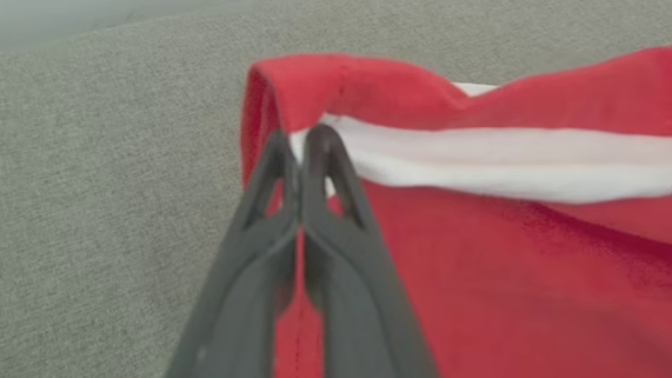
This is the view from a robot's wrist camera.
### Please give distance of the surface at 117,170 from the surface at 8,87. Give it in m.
Straight line: 0.076 meters.

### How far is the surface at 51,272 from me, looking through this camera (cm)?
21.5 centimeters or so.

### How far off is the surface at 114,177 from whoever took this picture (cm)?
24.1 centimeters.

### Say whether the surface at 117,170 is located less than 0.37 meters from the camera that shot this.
Yes

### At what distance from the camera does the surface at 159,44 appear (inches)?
Approximately 11.5 inches.

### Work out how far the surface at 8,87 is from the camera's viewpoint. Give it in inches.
That's 10.2 inches.

